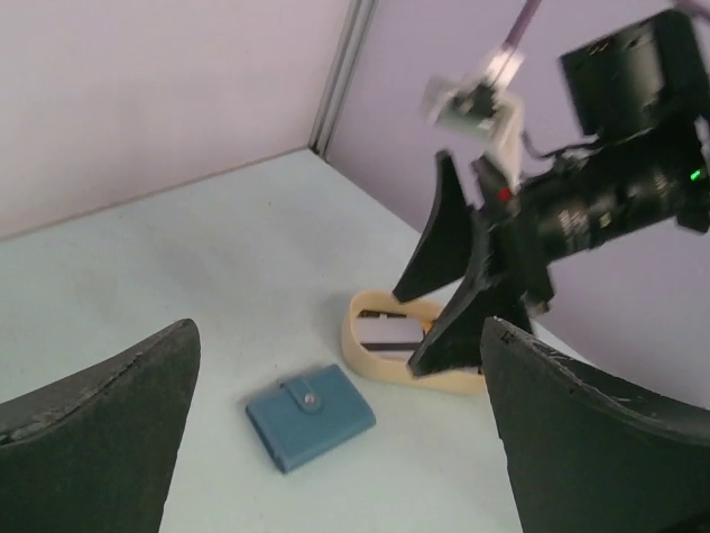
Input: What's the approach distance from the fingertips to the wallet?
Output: 100 millimetres
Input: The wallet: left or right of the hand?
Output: left
